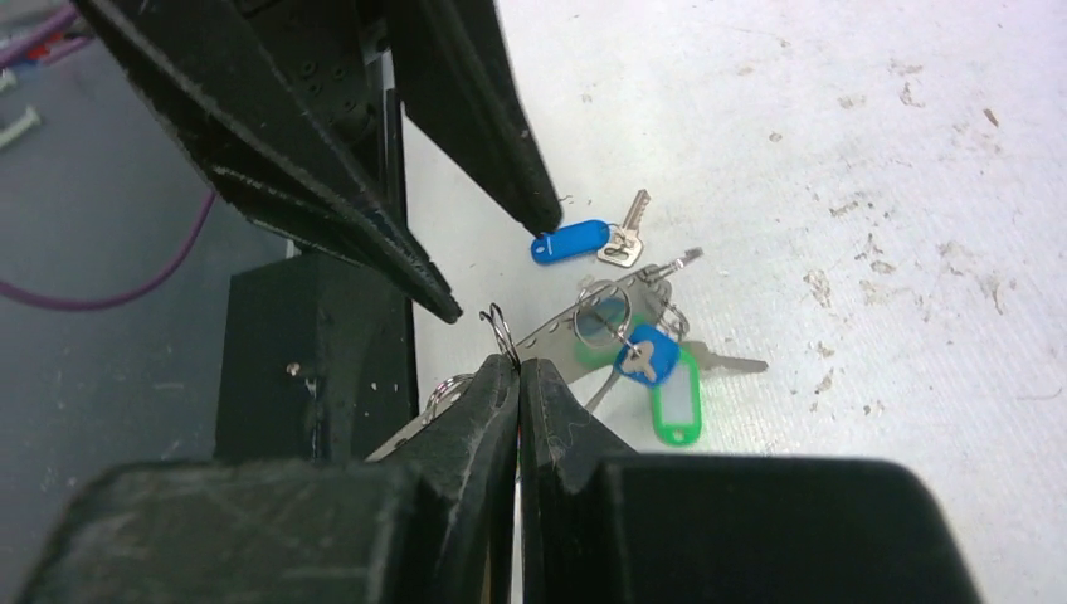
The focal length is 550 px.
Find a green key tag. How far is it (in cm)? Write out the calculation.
Position in the image: (676, 395)
Edge pixels: (652, 398), (700, 396)
Apparent size = √((700 - 652)² + (398 - 396)²) = 48 px
Actual size ≈ 2.3 cm
Distance from the camera = focal length · actual size / apparent size = 550 · 2.3 / 48 = 26.4 cm
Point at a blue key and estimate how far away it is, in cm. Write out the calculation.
Position in the image: (579, 238)
Edge pixels: (532, 252), (609, 230)
Apparent size = √((609 - 532)² + (252 - 230)²) = 80 px
Actual size ≈ 4.8 cm
Distance from the camera = focal length · actual size / apparent size = 550 · 4.8 / 80 = 33.0 cm
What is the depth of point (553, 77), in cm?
39.6
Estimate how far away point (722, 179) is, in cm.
32.4
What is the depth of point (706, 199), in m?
0.32
